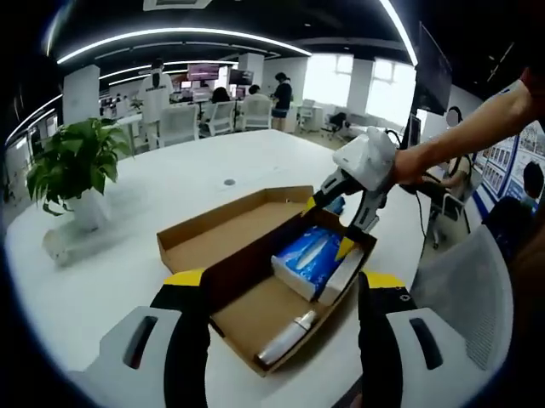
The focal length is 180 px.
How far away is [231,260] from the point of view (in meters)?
0.242

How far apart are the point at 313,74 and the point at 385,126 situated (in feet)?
9.158

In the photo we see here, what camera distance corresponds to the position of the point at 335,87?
14.579 ft

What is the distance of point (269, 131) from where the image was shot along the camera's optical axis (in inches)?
49.32

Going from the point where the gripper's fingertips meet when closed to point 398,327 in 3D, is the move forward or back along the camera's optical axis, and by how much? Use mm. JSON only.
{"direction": "back", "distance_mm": 79}

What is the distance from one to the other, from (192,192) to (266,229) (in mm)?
318

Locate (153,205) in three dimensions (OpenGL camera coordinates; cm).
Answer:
(-37.3, -2.2, -43.6)

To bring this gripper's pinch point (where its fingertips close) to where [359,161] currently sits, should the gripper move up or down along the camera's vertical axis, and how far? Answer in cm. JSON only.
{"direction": "up", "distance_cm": 9.4}

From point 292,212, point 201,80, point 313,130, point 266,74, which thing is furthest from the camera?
point 266,74

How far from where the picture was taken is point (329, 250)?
30.8 centimetres

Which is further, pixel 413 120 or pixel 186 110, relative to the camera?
pixel 186 110

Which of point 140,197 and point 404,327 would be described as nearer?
point 404,327

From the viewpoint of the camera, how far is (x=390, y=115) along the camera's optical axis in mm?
3763

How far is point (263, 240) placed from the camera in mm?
285

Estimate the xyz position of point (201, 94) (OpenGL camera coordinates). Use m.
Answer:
(-1.465, 1.912, -2.718)

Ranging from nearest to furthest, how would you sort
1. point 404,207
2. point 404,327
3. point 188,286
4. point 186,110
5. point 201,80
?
1. point 404,327
2. point 188,286
3. point 404,207
4. point 186,110
5. point 201,80

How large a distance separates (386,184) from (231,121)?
3.016 m

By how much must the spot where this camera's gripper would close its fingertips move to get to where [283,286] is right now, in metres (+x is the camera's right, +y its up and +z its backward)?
(0.007, -0.109, -0.172)

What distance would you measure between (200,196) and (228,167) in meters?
0.215

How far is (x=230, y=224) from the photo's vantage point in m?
0.380

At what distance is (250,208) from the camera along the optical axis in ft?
1.450

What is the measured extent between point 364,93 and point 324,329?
5348 mm

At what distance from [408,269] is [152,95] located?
2.928m

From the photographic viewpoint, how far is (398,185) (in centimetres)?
73.1

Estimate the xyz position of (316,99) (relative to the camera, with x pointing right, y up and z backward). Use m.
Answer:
(1.118, 3.068, -4.984)

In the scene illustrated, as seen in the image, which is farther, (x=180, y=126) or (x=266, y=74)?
(x=266, y=74)

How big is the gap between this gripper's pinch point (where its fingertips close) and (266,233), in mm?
164
